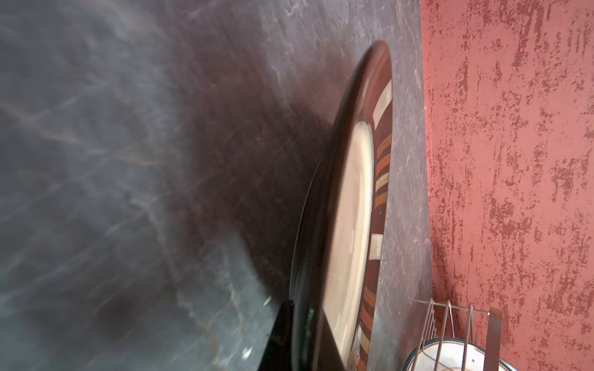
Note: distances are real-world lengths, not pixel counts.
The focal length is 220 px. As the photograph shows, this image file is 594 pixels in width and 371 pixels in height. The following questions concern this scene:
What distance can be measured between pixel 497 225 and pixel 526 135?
150 millimetres

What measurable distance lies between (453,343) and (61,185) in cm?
45.9

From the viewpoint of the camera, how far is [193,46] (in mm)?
102

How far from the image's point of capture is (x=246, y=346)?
0.133m

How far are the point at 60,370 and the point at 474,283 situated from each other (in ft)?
1.953

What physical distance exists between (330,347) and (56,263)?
94 millimetres

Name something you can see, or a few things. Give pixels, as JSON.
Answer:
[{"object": "silver wire dish rack", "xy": [465, 319]}]

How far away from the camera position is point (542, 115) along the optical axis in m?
0.300

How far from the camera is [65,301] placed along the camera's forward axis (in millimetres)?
77

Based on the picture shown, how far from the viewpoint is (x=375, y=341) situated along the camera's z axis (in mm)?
272

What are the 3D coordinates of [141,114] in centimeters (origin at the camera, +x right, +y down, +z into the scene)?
(-6.2, -2.7, 9.0)

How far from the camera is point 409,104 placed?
1.018ft

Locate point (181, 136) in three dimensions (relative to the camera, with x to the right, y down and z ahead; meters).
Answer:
(-0.052, -0.021, 0.101)

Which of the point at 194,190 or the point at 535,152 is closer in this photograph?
the point at 194,190

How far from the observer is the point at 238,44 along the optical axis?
11.8 centimetres

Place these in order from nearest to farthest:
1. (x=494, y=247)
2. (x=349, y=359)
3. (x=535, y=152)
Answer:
(x=349, y=359) → (x=535, y=152) → (x=494, y=247)

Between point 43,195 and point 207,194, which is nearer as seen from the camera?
point 43,195

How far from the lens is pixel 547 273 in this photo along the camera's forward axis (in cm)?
36.0
